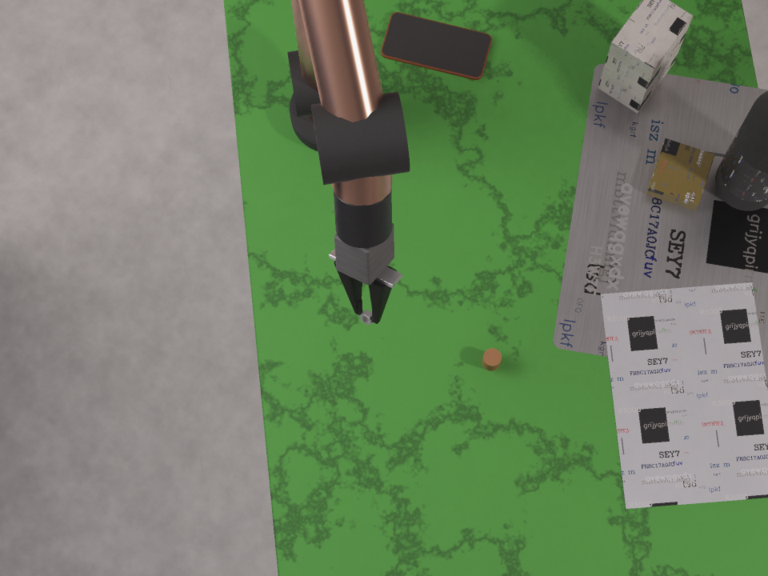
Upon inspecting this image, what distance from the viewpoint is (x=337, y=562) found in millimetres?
2124

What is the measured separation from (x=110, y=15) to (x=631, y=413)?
157.6 cm

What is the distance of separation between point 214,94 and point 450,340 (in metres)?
1.185

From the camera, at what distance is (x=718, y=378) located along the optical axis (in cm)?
218.6

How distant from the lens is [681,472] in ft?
7.060

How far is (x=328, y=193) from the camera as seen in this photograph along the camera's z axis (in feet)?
7.426

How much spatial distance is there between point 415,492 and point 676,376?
38.8 cm

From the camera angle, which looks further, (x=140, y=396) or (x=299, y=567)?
(x=140, y=396)

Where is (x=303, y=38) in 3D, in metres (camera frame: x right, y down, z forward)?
(-0.099, -0.307, 1.975)

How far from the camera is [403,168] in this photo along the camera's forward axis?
1743 mm

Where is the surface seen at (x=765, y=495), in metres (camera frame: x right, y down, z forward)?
(0.507, 0.276, 2.143)

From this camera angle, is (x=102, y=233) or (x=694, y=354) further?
(x=102, y=233)

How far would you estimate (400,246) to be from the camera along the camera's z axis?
7.354 ft

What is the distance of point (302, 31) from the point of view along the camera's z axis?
1.957 meters

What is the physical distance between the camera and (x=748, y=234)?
2.241 metres

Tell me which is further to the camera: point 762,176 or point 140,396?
point 140,396

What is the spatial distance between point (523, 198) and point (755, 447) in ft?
1.529
